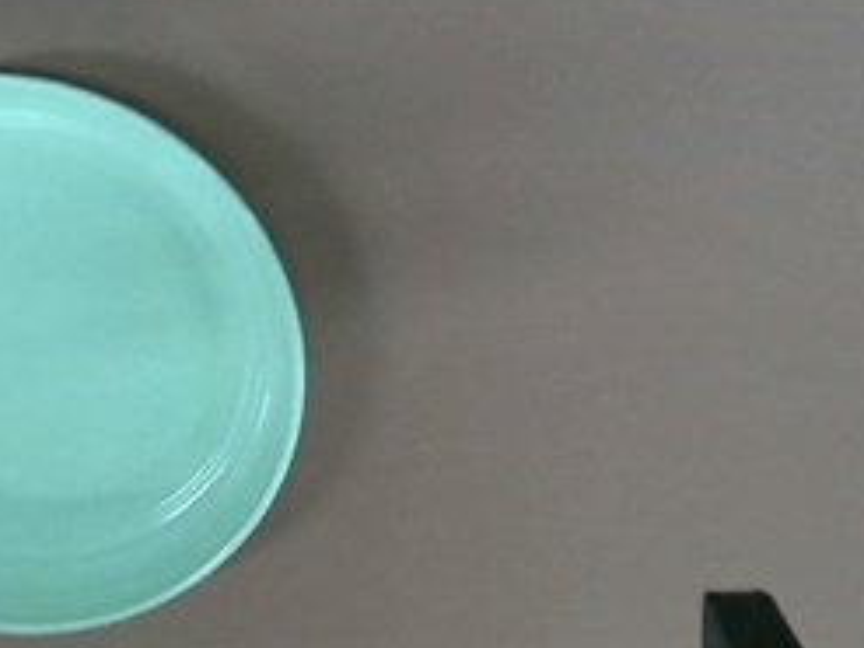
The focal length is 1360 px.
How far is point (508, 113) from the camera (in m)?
0.439
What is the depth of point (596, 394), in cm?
46.3
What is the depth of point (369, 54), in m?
0.436
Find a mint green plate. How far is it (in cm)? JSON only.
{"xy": [8, 366], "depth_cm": 46.1}
